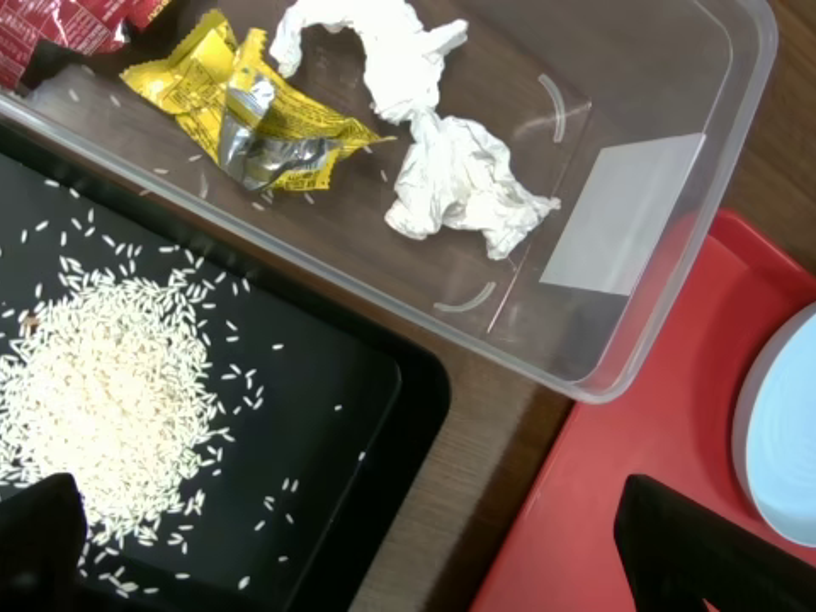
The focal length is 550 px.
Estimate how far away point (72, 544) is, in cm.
9.1
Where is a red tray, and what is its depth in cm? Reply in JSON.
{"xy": [657, 434], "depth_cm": 35.3}
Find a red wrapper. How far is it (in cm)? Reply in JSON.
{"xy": [0, 28], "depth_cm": 21.4}
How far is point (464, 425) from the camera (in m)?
0.315
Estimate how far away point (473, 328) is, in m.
0.309
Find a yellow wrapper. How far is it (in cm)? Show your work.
Pixel: (279, 145)
Edge pixels: (181, 45), (329, 178)
Span in the image = √((329 - 181)² + (178 - 45)²) = 199 px
Actual span ≈ 8.8 cm
Distance = focal length · actual span / span in the image = 550 · 8.8 / 199 = 24.3 cm
